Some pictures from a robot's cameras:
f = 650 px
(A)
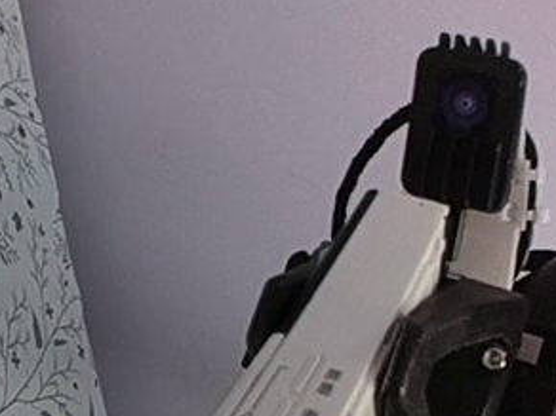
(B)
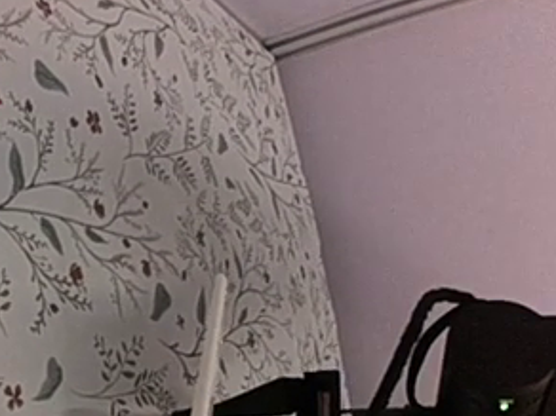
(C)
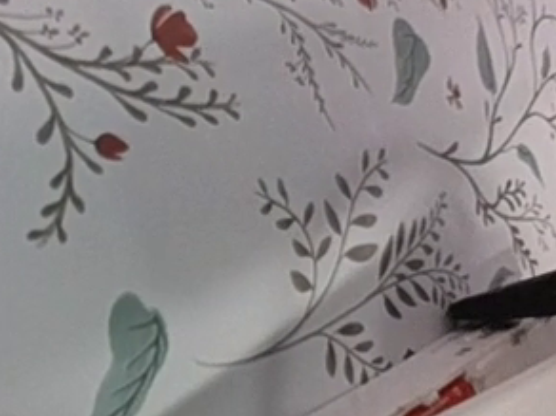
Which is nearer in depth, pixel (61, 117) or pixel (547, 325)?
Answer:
Pixel (61, 117)
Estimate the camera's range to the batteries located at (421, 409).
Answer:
123 millimeters
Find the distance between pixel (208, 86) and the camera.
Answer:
130 millimeters
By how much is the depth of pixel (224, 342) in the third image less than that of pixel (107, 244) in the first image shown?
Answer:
537 millimeters
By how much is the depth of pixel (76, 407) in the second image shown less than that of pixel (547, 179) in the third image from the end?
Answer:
334 millimeters
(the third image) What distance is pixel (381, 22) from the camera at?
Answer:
185 millimeters
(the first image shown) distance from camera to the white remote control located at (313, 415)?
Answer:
107 millimeters
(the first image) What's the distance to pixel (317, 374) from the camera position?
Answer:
114 millimeters
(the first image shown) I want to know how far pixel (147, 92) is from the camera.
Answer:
684 millimeters
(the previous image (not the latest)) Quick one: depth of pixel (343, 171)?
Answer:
910 millimeters
